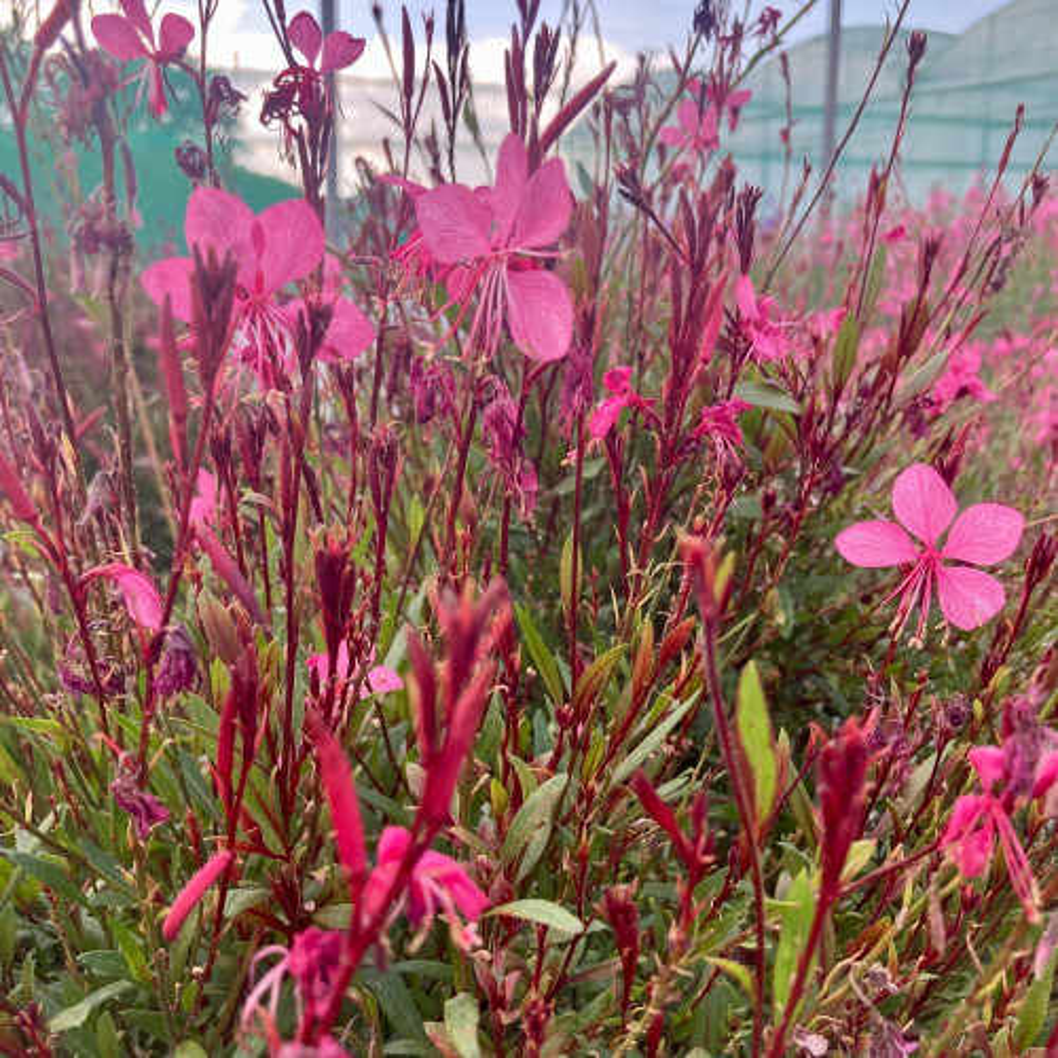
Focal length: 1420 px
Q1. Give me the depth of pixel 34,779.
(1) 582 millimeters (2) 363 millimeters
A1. 2

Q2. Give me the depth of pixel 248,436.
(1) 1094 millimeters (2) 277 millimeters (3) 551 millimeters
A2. 2

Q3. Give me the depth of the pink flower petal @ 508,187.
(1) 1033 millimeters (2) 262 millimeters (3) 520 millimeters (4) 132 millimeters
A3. 2

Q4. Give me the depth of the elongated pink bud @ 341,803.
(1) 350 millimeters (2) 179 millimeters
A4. 2

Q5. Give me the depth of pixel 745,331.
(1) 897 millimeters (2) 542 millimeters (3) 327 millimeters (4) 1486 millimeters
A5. 3

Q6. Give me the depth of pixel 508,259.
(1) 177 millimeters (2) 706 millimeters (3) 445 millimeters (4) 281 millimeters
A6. 4

